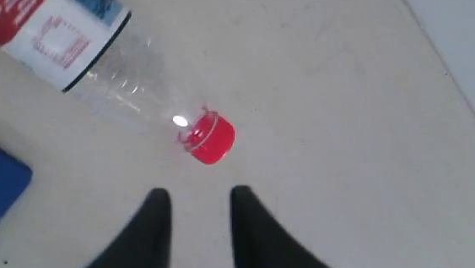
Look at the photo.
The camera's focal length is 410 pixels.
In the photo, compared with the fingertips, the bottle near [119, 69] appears higher.
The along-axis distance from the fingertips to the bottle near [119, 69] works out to 17cm.
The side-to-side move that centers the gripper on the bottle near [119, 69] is 6cm to the left.
